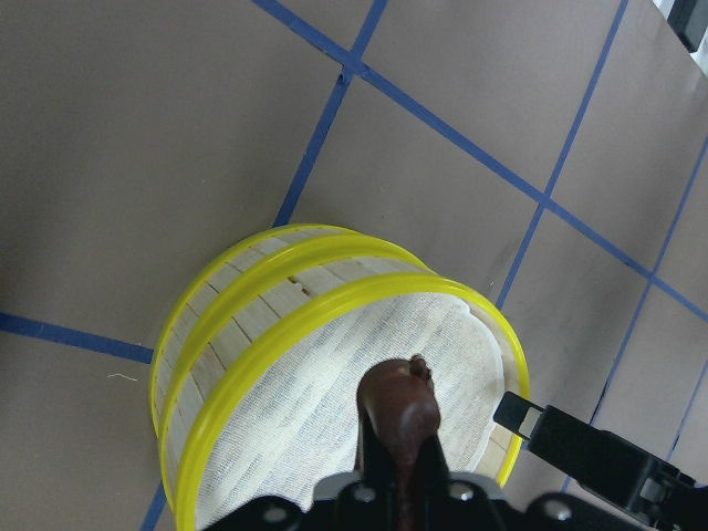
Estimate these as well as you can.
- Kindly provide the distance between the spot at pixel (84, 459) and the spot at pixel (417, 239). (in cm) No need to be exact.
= 29
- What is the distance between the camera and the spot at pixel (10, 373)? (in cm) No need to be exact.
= 30
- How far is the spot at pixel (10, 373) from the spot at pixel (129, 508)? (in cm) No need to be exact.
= 13
